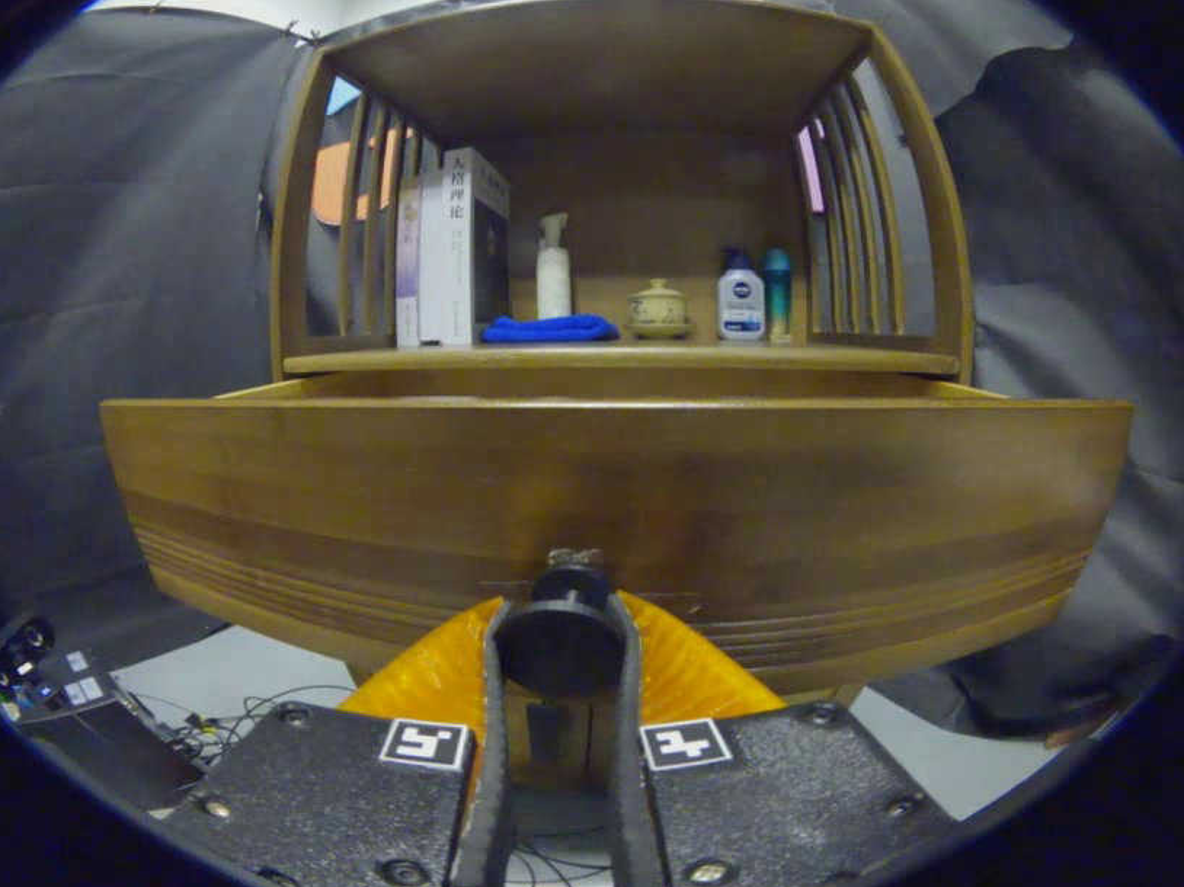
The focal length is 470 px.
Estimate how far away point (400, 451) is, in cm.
13.5
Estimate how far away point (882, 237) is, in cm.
36.7
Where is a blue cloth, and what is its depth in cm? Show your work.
Pixel: (579, 327)
Opposite edges: (483, 331), (614, 326)
Size in pixels = sqrt((614 - 483)**2 + (331 - 326)**2) = 131 px
Physical size ~ 14.4 cm
Distance from the camera = focal length * physical size / size in pixels = 470 * 14.4 / 131 = 51.7 cm
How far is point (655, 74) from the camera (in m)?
0.394
